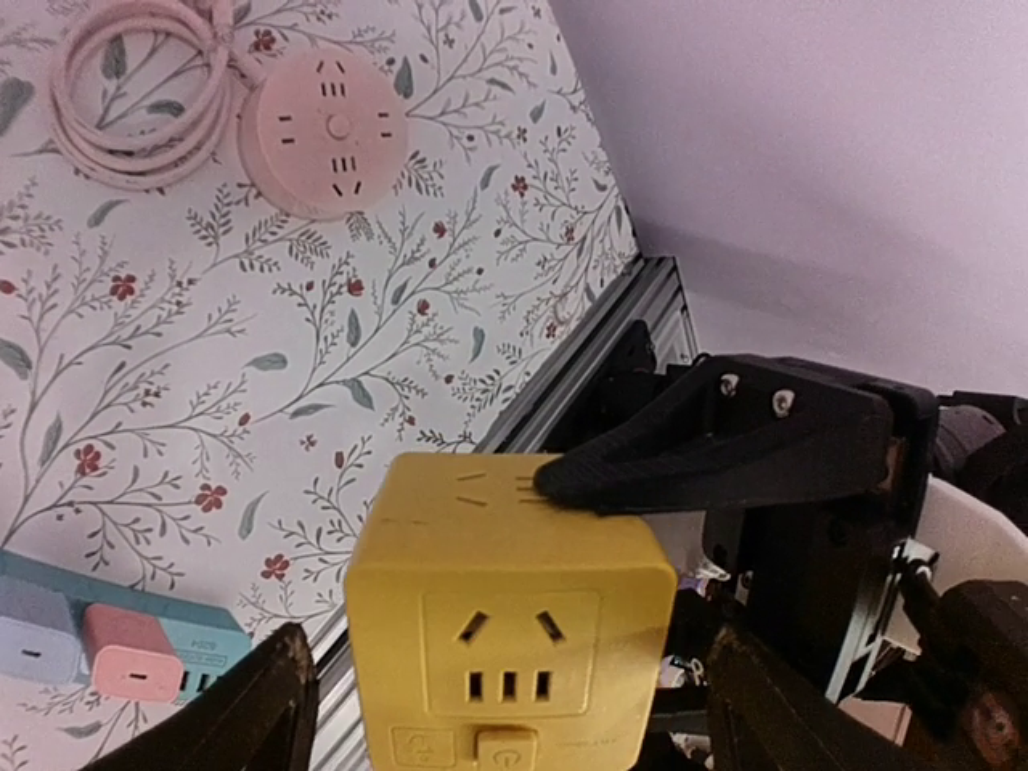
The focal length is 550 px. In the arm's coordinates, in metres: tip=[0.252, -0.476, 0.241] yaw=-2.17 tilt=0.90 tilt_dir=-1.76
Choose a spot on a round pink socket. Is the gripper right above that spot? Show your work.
Round pink socket: at (323, 127)
Where the gripper would land: (511, 660)
Offset right in the image ≈ 0.083 m, ignoring height (the point only appears left of the landing spot because of the viewpoint)
Offset up in the image ≈ 0.168 m
Image right, in the arm's axes = (cos(yaw), sin(yaw)) = (cos(-2.17), sin(-2.17)) = (-0.564, -0.826)
Image up, in the arm's axes = (-sin(yaw), cos(yaw)) = (0.826, -0.564)
Move = offset right · image right + offset up · image up = 0.083 · (-0.564, -0.826) + 0.168 · (0.826, -0.564) = (0.092, -0.163) m
New position = tip + move = (0.252, -0.476) + (0.092, -0.163) = (0.344, -0.639) m
Length of the move = √(0.092² + (-0.163)²) = 0.187 m
Lined up (within 0.02 m)? 0.187 ≥ 0.02, so no
